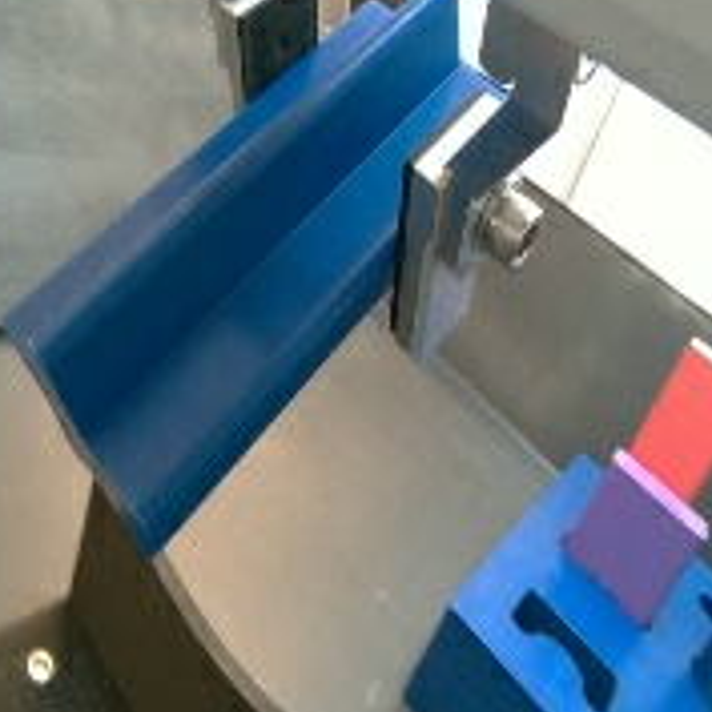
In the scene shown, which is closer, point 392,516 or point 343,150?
point 343,150

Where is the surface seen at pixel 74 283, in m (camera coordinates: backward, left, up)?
(-0.100, 0.046, 0.009)

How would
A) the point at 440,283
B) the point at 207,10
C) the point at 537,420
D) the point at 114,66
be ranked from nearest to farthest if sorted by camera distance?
the point at 440,283 < the point at 114,66 < the point at 207,10 < the point at 537,420

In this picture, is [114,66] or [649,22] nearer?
[649,22]

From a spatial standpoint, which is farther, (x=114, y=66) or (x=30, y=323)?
(x=114, y=66)

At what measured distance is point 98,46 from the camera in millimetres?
430

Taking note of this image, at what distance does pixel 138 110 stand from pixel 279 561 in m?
0.27

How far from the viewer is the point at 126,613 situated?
0.23m

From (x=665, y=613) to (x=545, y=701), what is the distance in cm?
13.9

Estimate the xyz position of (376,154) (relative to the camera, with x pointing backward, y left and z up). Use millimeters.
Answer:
(-135, -4, 32)

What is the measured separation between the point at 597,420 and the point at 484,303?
0.13 metres

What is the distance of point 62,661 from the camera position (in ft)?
0.77

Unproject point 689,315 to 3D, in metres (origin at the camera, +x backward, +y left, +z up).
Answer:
(-0.527, -0.272, 0.025)

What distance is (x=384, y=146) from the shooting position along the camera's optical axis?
136mm

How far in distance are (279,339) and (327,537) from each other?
27.0cm

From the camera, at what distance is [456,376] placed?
1.979 feet

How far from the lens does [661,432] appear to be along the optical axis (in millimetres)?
395

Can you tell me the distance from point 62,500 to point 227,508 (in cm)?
8.7

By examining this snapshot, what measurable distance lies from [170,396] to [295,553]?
252 millimetres

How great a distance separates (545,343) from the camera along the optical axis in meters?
0.57

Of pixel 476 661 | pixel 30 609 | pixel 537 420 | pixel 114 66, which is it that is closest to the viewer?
pixel 30 609

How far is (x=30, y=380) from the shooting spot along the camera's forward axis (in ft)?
1.12

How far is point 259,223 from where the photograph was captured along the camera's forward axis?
0.12 metres
